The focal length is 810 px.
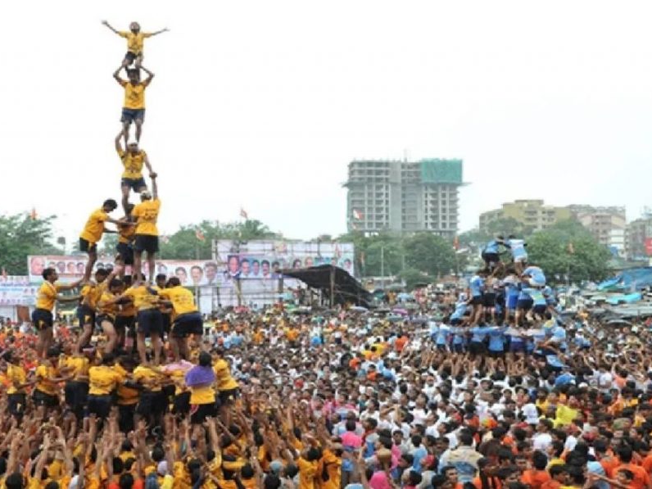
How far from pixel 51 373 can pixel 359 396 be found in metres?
5.11

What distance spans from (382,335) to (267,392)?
43.9 ft

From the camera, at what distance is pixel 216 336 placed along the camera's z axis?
90.2ft

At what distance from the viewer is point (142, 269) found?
14.3 metres

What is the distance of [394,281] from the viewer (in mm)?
78597

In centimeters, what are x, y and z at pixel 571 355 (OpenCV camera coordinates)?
(594, 268, 1953)

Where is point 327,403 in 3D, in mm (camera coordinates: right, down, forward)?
(20, 2606, 13211)

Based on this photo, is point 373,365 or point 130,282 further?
point 373,365

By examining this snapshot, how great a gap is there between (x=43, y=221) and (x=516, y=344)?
48822mm

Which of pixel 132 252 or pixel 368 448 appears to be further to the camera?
pixel 132 252

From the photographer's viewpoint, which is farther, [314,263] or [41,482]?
[314,263]

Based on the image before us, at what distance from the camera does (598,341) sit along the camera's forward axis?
23.7 m

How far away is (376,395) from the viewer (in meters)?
13.4

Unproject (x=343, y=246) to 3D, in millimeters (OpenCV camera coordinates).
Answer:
(1205, 170, 55226)

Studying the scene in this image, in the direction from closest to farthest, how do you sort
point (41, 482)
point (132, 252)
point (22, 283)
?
point (41, 482), point (132, 252), point (22, 283)

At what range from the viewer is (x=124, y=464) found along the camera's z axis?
900 cm

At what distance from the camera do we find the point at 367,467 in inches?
360

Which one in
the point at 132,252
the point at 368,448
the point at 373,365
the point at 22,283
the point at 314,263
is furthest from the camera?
the point at 314,263

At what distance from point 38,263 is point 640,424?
35.1 metres

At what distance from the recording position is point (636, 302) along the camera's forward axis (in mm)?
41300

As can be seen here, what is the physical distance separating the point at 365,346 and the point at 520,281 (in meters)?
5.10

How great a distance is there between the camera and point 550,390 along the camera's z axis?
14443 millimetres

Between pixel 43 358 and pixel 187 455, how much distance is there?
540 cm
